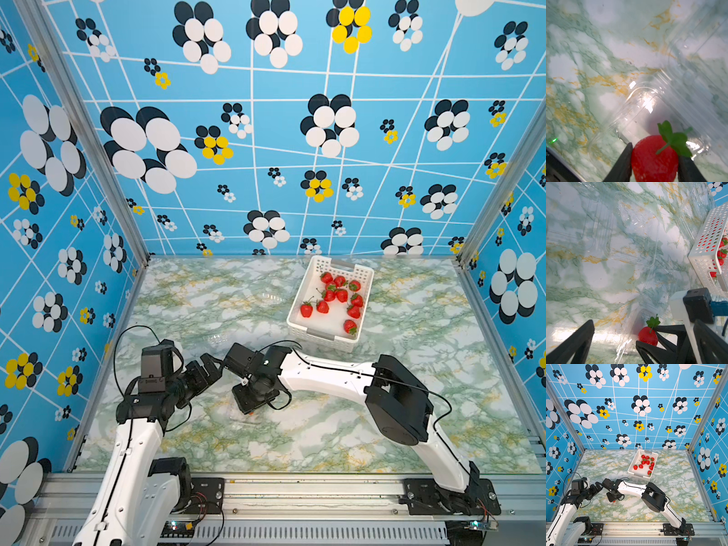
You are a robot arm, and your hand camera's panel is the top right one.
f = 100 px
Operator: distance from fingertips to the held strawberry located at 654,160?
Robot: 2.2 centimetres
